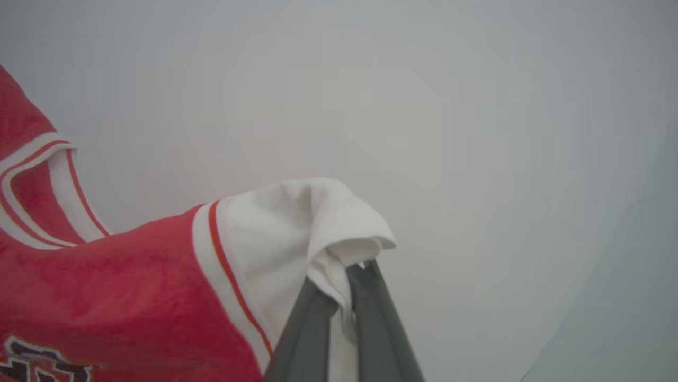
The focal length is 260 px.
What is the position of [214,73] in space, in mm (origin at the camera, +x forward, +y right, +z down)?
(276, -131, -124)

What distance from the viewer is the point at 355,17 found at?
270 mm

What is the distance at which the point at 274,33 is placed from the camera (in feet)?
0.893

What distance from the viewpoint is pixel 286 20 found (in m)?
0.270

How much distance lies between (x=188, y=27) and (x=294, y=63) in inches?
4.53

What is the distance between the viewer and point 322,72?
11.09 inches

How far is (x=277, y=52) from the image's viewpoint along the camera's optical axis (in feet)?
0.905

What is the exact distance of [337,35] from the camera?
0.897 feet

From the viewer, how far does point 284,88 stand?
0.929 ft

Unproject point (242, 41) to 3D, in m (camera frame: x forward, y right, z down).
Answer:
(0.273, -0.099, -0.156)

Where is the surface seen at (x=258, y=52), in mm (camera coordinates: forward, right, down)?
(275, -83, -145)

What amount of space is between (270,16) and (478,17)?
218 millimetres

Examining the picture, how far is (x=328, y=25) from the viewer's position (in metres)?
0.271

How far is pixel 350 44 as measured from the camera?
0.276 metres
